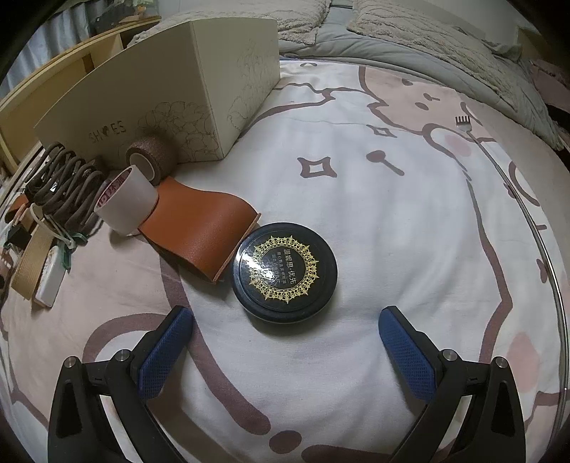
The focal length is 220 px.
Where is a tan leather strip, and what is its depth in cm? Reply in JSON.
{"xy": [198, 225], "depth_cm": 10.1}
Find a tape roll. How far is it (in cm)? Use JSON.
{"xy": [129, 198], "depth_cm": 10.8}
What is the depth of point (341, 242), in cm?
11.6
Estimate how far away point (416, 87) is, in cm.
27.1
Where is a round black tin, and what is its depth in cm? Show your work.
Location: (284, 272)
Edge pixels: (232, 272), (337, 272)
Span in the image = 337 - 232 = 105 px
Real span ≈ 4.5 cm
Depth = focal length × real span / span in the image = 220 × 4.5 / 105 = 9.4 cm
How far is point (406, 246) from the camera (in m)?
0.11
